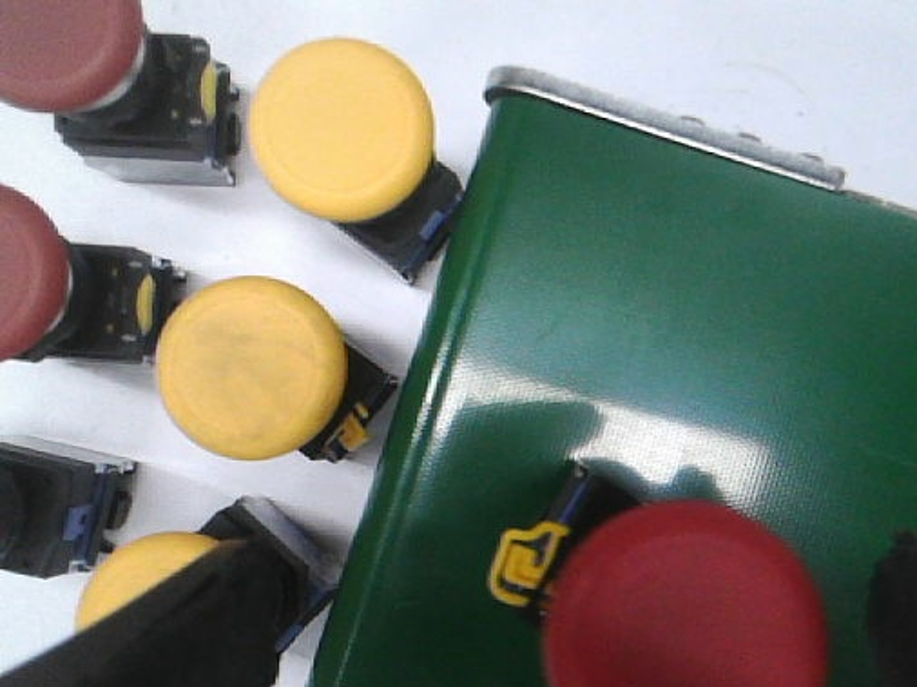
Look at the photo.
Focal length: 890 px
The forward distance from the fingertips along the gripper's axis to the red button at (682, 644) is 0.020 m.
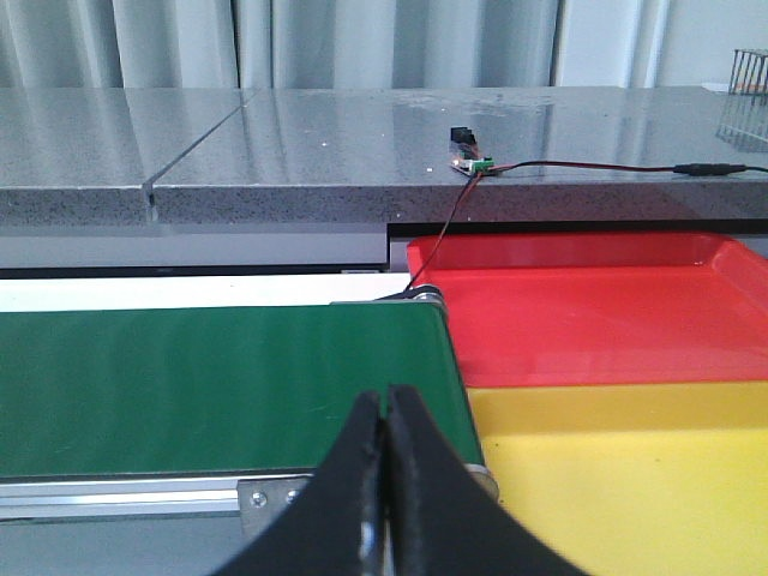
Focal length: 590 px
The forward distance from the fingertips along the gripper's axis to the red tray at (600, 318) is 0.356 m.
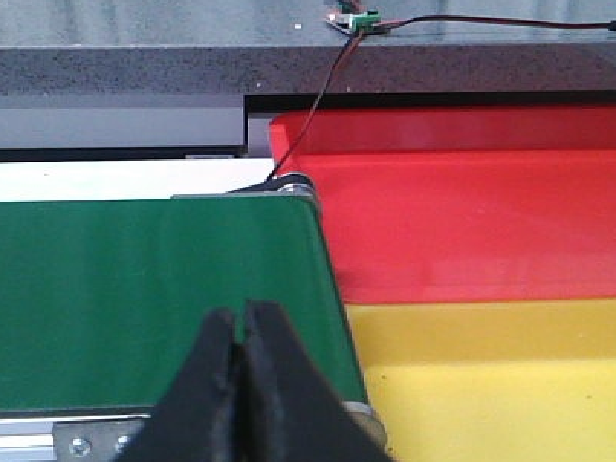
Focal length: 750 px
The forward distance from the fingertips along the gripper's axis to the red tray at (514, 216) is 0.355 m.
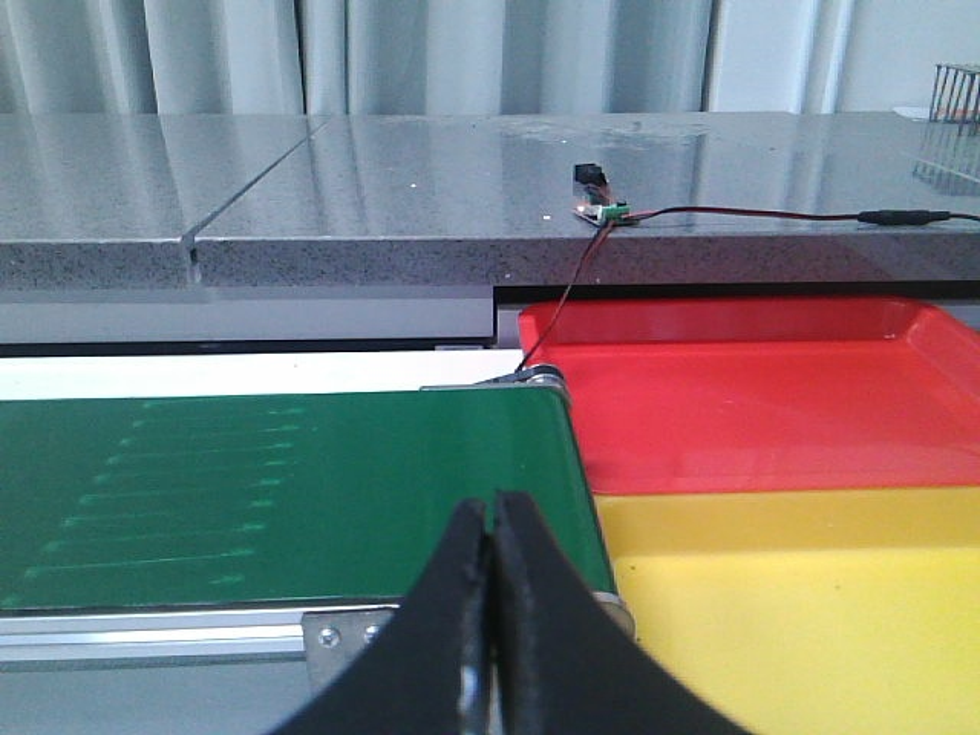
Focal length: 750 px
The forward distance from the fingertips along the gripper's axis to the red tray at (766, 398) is 0.367 m.
